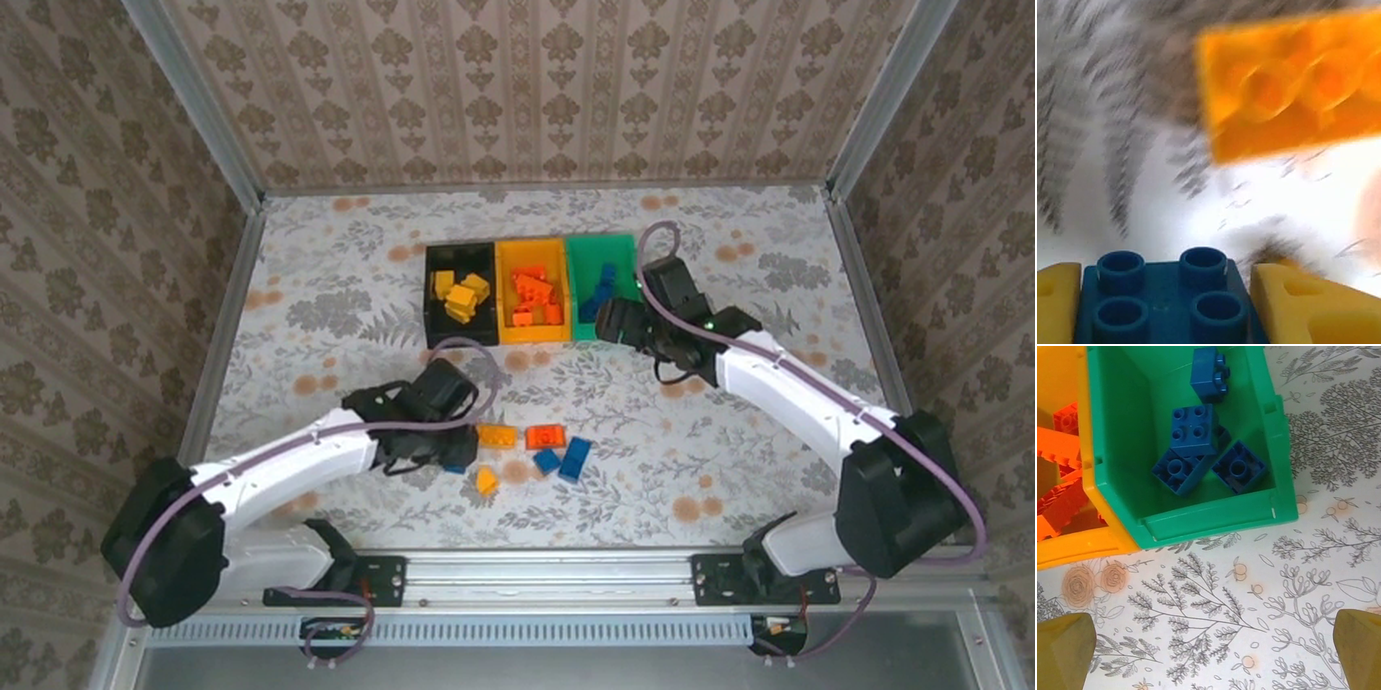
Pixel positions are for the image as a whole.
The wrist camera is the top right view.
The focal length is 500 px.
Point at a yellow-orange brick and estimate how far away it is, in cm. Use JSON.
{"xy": [1322, 87], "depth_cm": 12.2}
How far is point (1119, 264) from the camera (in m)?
0.092
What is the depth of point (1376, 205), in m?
0.151
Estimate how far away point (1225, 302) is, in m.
0.080
